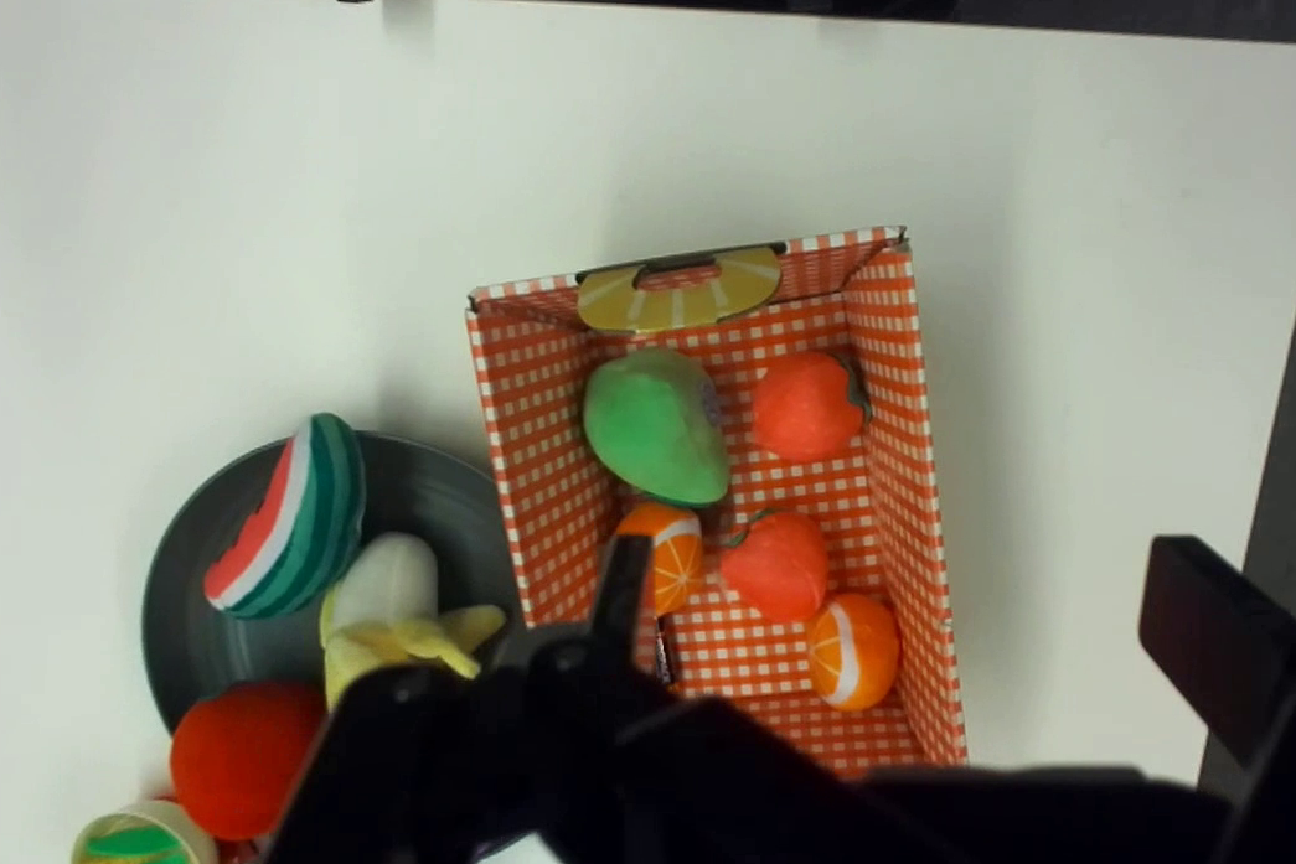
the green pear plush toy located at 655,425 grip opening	6 centimeters
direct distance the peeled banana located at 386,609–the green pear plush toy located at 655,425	17 centimeters
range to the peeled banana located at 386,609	45 centimeters
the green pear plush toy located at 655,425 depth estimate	41 centimeters
